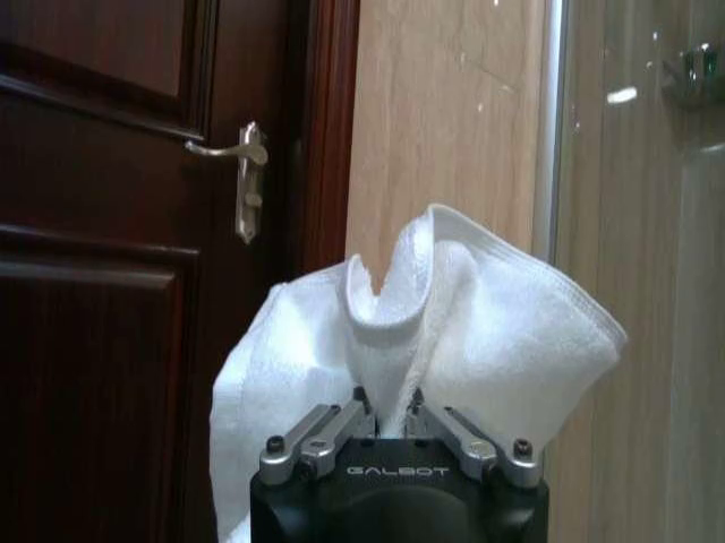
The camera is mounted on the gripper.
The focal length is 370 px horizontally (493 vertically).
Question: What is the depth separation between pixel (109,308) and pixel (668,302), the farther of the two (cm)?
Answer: 72.2 cm.

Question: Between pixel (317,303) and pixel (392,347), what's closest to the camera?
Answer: Pixel (392,347).

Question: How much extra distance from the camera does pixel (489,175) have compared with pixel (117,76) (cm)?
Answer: 25.3 cm.

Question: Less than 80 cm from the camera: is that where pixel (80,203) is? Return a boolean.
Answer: True

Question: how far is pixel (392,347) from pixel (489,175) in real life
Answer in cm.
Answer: 64.0 cm.

